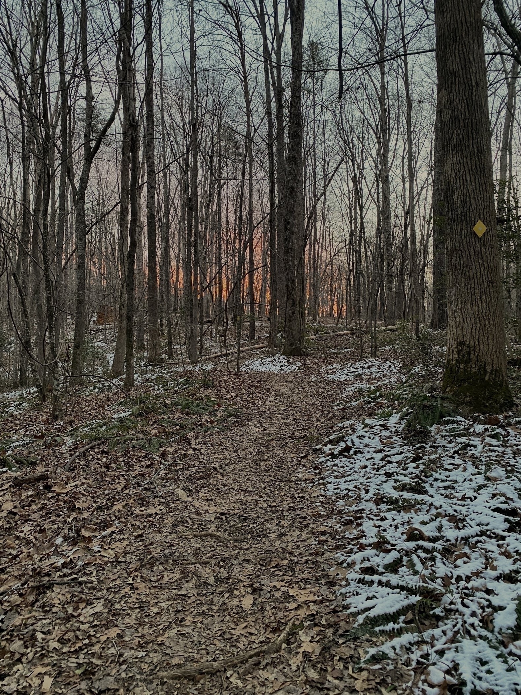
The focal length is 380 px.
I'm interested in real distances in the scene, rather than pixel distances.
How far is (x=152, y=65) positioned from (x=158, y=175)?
43.9 ft

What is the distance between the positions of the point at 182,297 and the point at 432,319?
61.4ft

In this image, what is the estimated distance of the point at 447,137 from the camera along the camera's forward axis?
4648 mm

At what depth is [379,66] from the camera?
601 inches

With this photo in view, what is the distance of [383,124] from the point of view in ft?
49.8

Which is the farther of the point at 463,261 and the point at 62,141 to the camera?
the point at 62,141

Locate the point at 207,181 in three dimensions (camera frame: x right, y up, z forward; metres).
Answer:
(-2.97, 9.28, 21.47)

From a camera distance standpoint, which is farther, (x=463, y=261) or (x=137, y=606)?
(x=463, y=261)

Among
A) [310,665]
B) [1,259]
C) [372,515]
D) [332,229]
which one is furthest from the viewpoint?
[332,229]

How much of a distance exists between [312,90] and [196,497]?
16.4m

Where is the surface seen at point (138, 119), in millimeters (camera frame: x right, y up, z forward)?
(-2930, 5490, 9250)

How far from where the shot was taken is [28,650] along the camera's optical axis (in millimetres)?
2352

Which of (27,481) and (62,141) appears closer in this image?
(27,481)

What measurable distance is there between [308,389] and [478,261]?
4939 mm

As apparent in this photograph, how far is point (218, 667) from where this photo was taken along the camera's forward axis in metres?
2.19

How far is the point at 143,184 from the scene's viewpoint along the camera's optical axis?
10.1 metres

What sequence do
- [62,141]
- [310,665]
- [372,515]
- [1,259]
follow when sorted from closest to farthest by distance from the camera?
[310,665], [372,515], [62,141], [1,259]

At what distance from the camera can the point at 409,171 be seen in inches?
730

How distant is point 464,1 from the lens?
14.6 ft

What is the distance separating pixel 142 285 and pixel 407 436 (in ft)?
77.1

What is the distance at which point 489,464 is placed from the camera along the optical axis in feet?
11.4

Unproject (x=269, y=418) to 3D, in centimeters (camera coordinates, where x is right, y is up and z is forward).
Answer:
(15, -129, 693)

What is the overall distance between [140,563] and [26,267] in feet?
48.7
